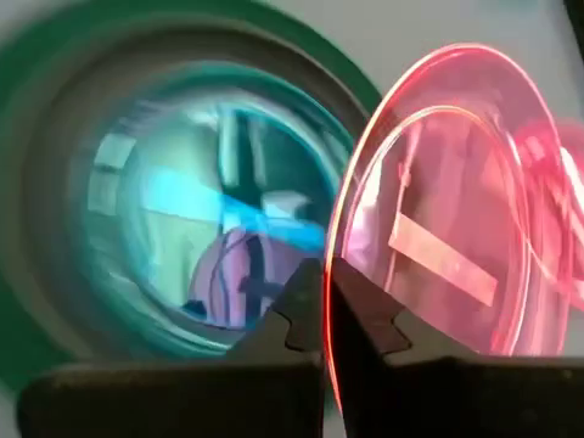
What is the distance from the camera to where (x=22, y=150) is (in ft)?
0.626

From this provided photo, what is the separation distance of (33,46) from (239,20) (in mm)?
107

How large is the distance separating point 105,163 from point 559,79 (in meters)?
0.435

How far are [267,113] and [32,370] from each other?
0.169 m

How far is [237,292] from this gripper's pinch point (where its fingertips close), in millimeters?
103

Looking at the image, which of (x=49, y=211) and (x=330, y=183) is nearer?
(x=49, y=211)

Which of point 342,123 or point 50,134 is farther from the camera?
point 342,123

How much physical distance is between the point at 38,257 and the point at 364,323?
16.4 centimetres

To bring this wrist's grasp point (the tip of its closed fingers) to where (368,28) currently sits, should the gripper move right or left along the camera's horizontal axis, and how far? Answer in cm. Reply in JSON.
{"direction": "right", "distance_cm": 5.4}

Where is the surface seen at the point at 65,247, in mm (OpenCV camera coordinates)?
(-104, 13, 178)

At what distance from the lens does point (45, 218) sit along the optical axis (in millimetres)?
176

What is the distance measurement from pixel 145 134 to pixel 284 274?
103 mm

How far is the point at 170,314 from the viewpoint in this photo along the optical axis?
0.188 m

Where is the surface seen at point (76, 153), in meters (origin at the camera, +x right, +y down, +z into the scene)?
(-0.102, -0.031, 0.184)

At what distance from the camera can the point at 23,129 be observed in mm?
193

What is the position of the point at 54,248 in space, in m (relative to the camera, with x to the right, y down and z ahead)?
(-0.108, 0.014, 0.176)

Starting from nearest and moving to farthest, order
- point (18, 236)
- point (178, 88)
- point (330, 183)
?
point (18, 236) < point (178, 88) < point (330, 183)

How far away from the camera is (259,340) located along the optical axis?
0.209ft

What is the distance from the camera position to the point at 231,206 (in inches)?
8.44

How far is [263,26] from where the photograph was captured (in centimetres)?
22.9

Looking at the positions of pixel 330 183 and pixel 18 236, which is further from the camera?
pixel 330 183

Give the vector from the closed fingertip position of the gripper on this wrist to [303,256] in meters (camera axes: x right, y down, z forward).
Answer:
(-0.002, 0.002, 0.111)

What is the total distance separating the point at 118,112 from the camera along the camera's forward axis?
19.4 centimetres

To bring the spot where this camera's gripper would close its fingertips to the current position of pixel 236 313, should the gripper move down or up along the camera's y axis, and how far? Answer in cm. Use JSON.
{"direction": "down", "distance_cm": 2.9}

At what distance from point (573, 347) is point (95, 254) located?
1.142ft

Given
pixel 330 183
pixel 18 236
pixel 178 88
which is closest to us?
pixel 18 236

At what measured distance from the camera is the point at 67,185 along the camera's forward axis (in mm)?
181
